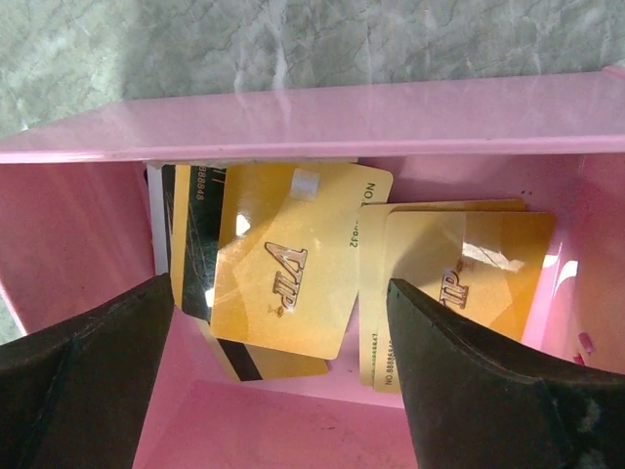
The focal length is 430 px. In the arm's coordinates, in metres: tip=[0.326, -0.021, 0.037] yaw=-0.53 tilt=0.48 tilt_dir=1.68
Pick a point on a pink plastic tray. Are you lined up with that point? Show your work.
Pink plastic tray: pixel (577, 142)
Spot straight below the gripper: (287, 269)
Gap right in the image ≈ 0.065 m
Gap up in the image ≈ 0.068 m
Image right, in the arm's axes = (cos(yaw), sin(yaw)) = (cos(-0.53), sin(-0.53)) = (0.863, -0.506)
Image up, in the arm's axes = (-sin(yaw), cos(yaw)) = (0.506, 0.863)
Move = gap right × image right + gap up × image up = 0.065 × (0.863, -0.506) + 0.068 × (0.506, 0.863) = (0.091, 0.026) m
Goal = tip + move = (0.326, -0.021) + (0.091, 0.026) = (0.417, 0.005) m
Distance to move = √(0.091² + 0.026²) = 0.095 m
Lined up (within 0.02 m)? 0.095 ≥ 0.02, so no
